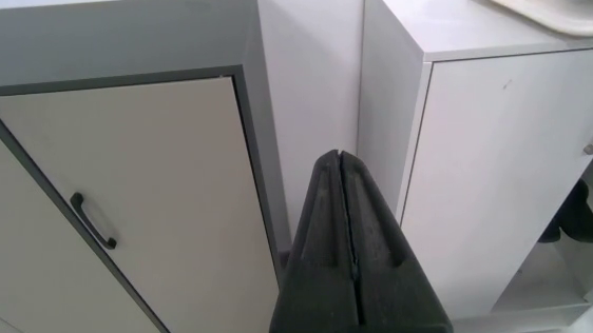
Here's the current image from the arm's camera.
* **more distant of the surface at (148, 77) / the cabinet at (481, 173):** The cabinet at (481, 173).
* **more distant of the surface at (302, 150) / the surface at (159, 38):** The surface at (302, 150).
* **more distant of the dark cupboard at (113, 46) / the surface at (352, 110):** The surface at (352, 110).
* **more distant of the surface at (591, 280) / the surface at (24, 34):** The surface at (591, 280).
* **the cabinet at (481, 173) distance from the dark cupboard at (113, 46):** 18 inches.
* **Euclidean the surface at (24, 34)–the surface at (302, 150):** 19 inches.
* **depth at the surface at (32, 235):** 18 inches.
